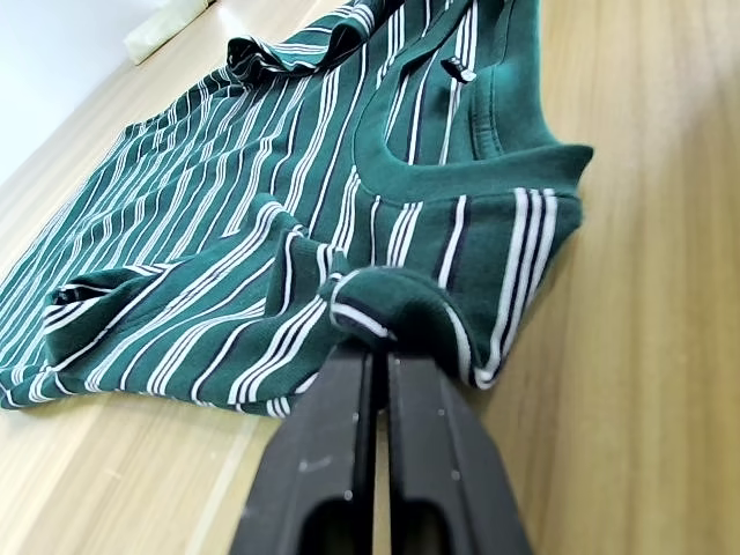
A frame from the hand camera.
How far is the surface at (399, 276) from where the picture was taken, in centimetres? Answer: Estimated at 8.9 centimetres.
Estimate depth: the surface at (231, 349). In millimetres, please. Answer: The camera is 143 millimetres from the surface at (231, 349).
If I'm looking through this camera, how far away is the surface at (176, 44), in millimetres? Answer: Close to 579 millimetres.
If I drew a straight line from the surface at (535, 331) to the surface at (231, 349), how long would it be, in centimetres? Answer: About 11.5 centimetres apart.
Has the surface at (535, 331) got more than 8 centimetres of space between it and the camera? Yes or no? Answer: Yes
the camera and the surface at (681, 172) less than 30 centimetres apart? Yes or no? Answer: Yes
